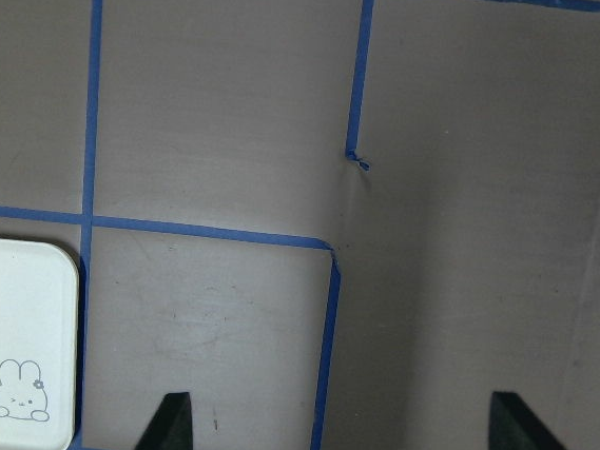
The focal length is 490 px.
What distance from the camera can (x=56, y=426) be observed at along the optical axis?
493mm

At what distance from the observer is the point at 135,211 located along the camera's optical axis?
0.464 metres

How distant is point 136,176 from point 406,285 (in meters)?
0.275

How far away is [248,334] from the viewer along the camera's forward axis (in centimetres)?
47.8

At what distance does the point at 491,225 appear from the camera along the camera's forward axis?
0.458 meters

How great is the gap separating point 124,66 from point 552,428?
541 mm

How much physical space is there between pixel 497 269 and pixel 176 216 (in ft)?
1.013

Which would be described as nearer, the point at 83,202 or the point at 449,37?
the point at 449,37

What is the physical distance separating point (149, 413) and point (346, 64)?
0.389 metres

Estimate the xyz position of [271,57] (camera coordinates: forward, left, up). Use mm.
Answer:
(441, 26, 151)

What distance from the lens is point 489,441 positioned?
145 millimetres

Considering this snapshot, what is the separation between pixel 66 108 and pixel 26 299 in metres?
0.188

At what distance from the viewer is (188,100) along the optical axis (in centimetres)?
44.8

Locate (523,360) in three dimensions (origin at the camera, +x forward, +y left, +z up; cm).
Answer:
(47.7, -22.0, -13.4)

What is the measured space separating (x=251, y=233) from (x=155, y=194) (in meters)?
0.097

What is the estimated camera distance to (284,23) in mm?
437

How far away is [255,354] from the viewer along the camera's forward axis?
0.481 metres

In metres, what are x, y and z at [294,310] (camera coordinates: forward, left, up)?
(0.474, 0.005, -0.083)

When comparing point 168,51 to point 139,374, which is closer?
point 168,51

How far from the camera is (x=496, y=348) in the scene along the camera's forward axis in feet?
1.560
